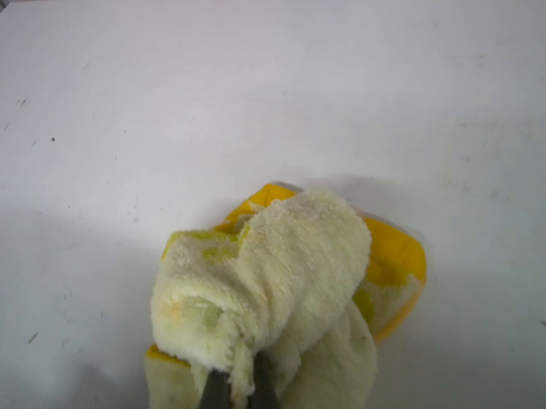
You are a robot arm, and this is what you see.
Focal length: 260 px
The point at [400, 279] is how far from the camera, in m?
~0.16 m.
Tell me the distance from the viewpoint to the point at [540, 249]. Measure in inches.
~7 in.
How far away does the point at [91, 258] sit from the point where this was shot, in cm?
~19 cm.
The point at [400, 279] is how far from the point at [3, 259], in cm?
~31 cm.
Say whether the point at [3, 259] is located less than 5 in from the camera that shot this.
No.
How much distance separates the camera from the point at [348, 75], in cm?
~25 cm.
